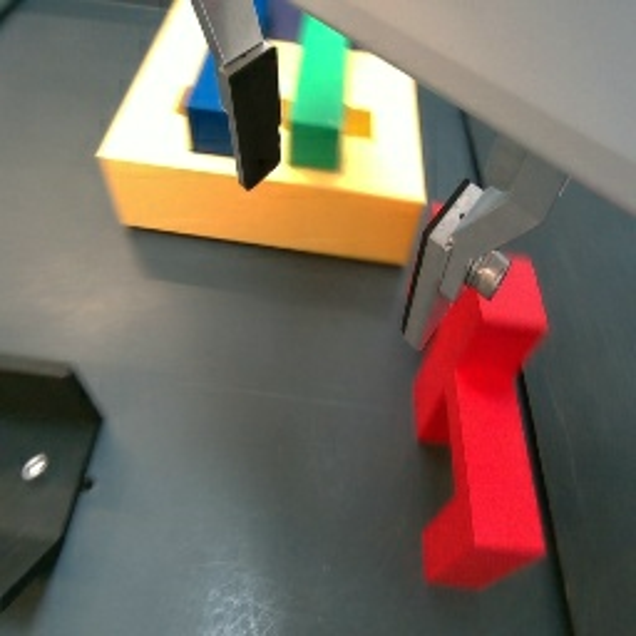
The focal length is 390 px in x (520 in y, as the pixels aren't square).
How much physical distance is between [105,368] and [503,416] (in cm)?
24.0

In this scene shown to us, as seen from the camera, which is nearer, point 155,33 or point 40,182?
point 40,182

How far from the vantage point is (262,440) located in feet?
0.794

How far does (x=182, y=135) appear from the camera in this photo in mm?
286

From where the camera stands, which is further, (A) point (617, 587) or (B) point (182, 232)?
(B) point (182, 232)

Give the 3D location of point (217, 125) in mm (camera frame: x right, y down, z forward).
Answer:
(-64, -98, 264)

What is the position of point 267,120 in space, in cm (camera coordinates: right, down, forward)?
(-1.9, -6.3, 16.3)

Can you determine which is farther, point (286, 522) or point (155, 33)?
point (155, 33)

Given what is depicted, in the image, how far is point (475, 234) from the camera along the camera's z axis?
0.338 ft

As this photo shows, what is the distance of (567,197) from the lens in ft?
0.944

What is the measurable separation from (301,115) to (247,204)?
63 mm

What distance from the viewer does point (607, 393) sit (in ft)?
0.736

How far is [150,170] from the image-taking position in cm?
27.4

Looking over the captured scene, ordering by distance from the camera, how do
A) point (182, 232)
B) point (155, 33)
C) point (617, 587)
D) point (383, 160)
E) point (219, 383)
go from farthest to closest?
point (155, 33), point (182, 232), point (383, 160), point (219, 383), point (617, 587)

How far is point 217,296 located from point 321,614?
0.173 m

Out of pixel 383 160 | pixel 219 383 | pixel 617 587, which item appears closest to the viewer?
pixel 617 587

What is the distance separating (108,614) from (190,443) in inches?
2.98

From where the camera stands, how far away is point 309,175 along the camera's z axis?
0.275m

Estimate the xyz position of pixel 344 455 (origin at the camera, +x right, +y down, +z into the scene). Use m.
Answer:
(0.021, 0.065, 0.241)

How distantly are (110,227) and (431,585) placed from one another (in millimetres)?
300

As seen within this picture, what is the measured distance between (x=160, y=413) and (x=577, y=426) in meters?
0.256

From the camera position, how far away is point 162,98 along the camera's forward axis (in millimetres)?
307

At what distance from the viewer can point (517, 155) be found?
91mm
